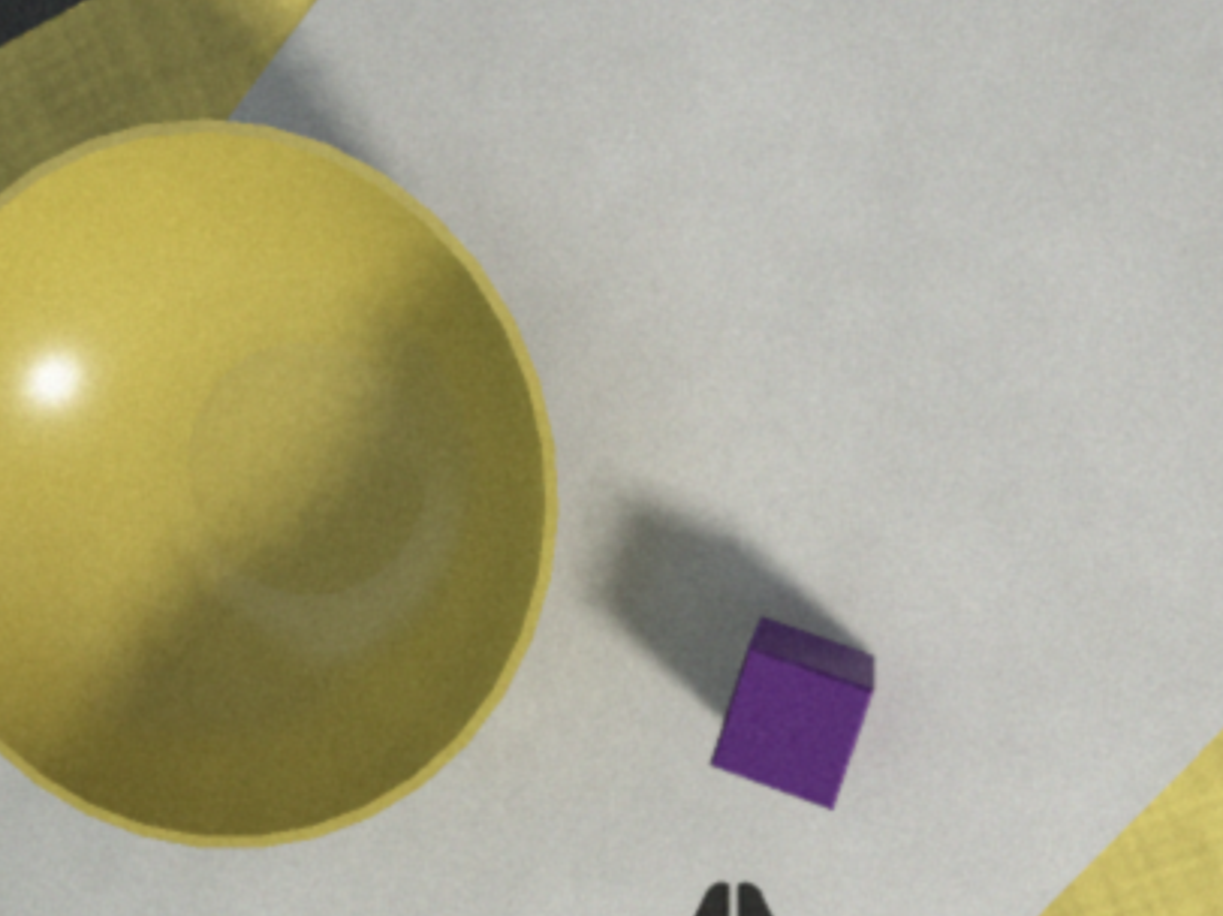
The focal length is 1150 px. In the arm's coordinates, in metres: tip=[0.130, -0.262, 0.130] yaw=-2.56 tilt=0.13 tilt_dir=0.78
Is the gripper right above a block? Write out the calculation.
Block: pixel (796, 712)
Where the gripper would land: (813, 604)
Error right in the picture: about -0.002 m
Error up in the picture: about -0.019 m
Picture right, in the arm's axes = (cos(yaw), sin(yaw)) = (cos(-2.56), sin(-2.56)) = (-0.836, -0.549)
Picture up, in the arm's axes = (-sin(yaw), cos(yaw)) = (0.549, -0.836)
Move = error right * picture right + error up * picture up = -0.002 * (-0.836, -0.549) + (-0.019) * (0.549, -0.836) = (-0.009, 0.017) m
Goal = tip + move = (0.130, -0.262) + (-0.009, 0.017) = (0.121, -0.245) m
Length of the move = sqrt((-0.009)^2 + 0.017^2) = 0.019 m
Lined up (within 0.02 m)? 0.019 < 0.02, so yes
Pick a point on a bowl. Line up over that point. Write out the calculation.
Bowl: pixel (218, 483)
Where the gripper would land: (813, 604)
Error right in the picture: about -0.167 m
Error up in the picture: about 0.030 m
Picture right, in the arm's axes = (cos(yaw), sin(yaw)) = (cos(-2.56), sin(-2.56)) = (-0.836, -0.549)
Picture up, in the arm's axes = (-sin(yaw), cos(yaw)) = (0.549, -0.836)
Move = error right * picture right + error up * picture up = -0.167 * (-0.836, -0.549) + 0.030 * (0.549, -0.836) = (0.156, 0.067) m
Goal = tip + move = (0.130, -0.262) + (0.156, 0.067) = (0.286, -0.195) m
Length of the move = sqrt(0.156^2 + 0.067^2) = 0.170 m
Lined up already (within 0.02 m)? 0.170 >= 0.02, so no
